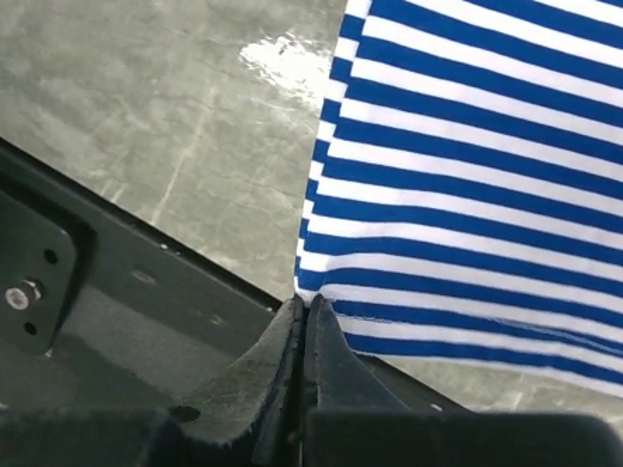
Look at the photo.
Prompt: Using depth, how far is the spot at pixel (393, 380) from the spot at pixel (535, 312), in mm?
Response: About 59 millimetres

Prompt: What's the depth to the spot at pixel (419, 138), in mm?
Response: About 175 millimetres

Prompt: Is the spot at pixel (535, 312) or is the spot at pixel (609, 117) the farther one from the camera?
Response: The spot at pixel (535, 312)

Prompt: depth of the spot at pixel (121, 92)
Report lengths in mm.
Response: About 196 millimetres

